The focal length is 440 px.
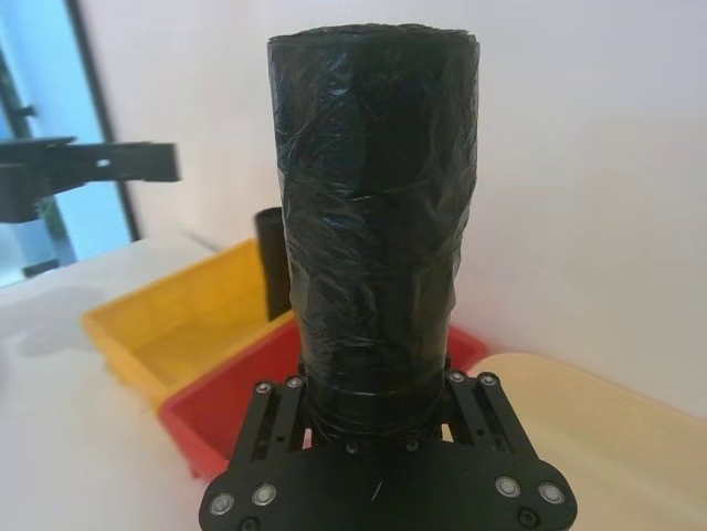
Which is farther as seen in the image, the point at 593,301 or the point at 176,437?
the point at 593,301

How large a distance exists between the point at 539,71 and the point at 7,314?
667 mm

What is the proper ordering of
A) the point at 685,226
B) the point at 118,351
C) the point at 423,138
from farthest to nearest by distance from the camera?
the point at 118,351 → the point at 685,226 → the point at 423,138

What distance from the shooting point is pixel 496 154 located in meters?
0.35

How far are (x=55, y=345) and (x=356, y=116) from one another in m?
0.57

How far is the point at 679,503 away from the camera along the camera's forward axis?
0.32 metres

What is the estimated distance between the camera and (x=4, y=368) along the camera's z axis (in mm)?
477

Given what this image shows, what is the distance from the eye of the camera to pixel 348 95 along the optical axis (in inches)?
3.27

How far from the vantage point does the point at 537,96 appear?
1.032 feet

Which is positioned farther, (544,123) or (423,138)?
(544,123)

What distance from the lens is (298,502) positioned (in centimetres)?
9.9

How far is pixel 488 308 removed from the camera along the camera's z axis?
41.6cm

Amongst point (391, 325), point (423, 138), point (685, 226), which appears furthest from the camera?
point (685, 226)

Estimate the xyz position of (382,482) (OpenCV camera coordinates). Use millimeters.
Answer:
(7, 52, 103)

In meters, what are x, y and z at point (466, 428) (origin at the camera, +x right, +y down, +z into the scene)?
(0.034, 0.050, 0.132)

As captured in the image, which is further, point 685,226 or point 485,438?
point 685,226

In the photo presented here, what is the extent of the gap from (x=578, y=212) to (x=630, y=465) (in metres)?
0.21

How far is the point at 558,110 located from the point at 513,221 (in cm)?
9.5

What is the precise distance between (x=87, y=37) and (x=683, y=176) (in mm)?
905

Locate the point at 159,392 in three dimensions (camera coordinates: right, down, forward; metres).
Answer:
(-0.163, 0.106, 0.359)

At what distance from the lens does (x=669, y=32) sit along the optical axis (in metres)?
0.25

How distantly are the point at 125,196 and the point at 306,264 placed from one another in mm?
931

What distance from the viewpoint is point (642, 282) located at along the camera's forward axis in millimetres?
315
